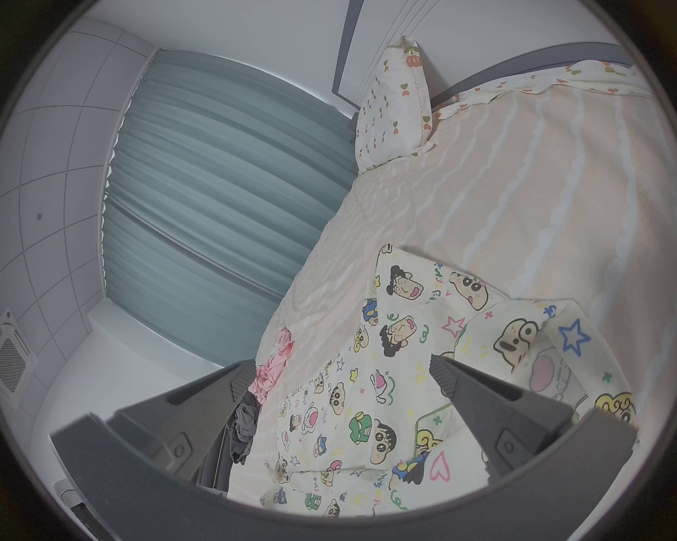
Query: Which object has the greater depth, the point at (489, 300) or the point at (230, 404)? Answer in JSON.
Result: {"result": "point at (489, 300)"}
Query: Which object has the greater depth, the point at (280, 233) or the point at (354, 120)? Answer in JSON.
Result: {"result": "point at (280, 233)"}
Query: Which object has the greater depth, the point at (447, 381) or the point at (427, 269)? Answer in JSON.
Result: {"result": "point at (427, 269)"}
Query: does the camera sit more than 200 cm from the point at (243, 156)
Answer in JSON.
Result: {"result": false}
